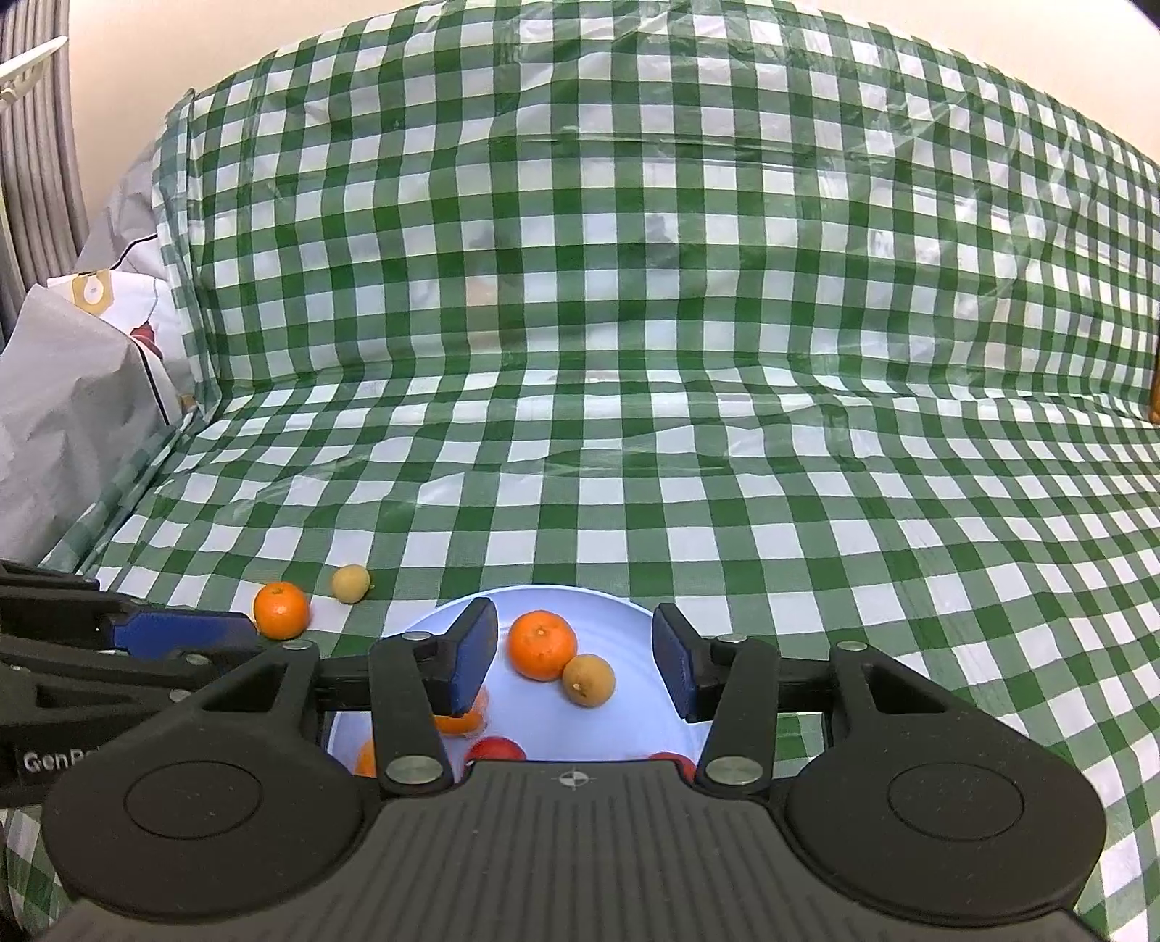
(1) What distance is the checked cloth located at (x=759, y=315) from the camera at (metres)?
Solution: About 0.519 metres.
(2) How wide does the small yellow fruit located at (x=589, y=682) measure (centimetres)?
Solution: About 2.7 centimetres.
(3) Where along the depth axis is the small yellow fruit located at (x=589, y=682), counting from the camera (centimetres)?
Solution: About 25.5 centimetres.
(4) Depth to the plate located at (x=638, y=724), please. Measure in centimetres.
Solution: About 25.4 centimetres.
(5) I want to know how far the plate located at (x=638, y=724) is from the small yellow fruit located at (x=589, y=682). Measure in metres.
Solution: About 0.034 metres.
